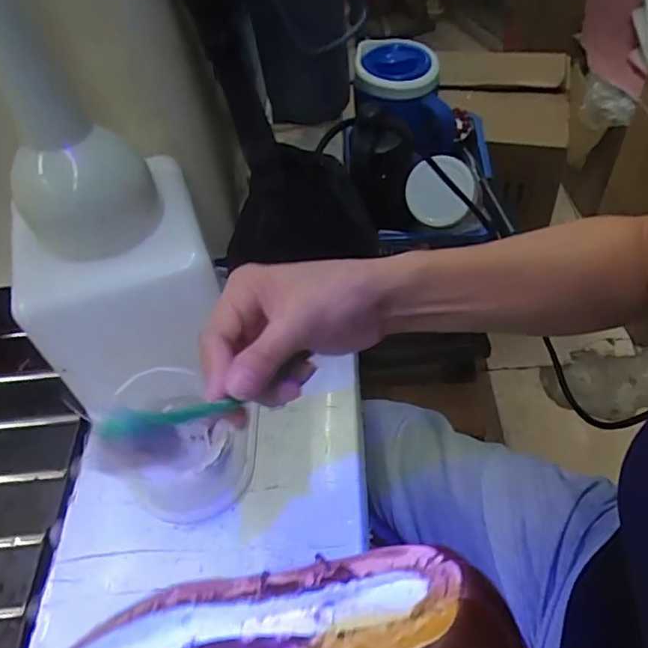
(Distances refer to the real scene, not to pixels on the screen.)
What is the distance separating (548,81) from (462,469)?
2.897ft

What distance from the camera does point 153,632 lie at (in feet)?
0.80

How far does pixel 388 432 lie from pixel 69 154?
0.44 metres

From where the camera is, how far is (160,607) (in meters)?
0.26

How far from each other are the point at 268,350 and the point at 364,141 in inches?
20.40

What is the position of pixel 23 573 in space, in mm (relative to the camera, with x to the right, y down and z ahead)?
(-321, 270, 617)

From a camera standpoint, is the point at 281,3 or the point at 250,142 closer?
the point at 250,142

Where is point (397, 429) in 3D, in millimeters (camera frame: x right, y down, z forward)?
(92, 130, 671)

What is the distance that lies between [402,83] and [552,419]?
36.38 inches

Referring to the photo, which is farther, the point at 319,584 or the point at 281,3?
the point at 281,3

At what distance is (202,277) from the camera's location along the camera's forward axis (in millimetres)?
398

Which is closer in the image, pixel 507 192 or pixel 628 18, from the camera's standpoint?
pixel 507 192

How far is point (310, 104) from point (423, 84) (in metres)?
0.17

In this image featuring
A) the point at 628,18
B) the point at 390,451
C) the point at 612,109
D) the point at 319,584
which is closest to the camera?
the point at 319,584

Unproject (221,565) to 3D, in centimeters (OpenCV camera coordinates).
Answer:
(-7.5, 17.9, 41.1)

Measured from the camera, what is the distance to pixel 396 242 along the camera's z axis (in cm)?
82.9

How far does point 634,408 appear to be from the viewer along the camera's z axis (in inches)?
51.16

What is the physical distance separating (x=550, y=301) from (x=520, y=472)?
0.27m

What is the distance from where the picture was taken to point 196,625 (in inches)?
9.32

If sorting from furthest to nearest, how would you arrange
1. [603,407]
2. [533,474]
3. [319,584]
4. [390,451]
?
[603,407], [390,451], [533,474], [319,584]

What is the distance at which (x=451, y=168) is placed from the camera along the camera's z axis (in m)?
0.73

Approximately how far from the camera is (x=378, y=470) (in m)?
0.63

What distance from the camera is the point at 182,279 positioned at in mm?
394
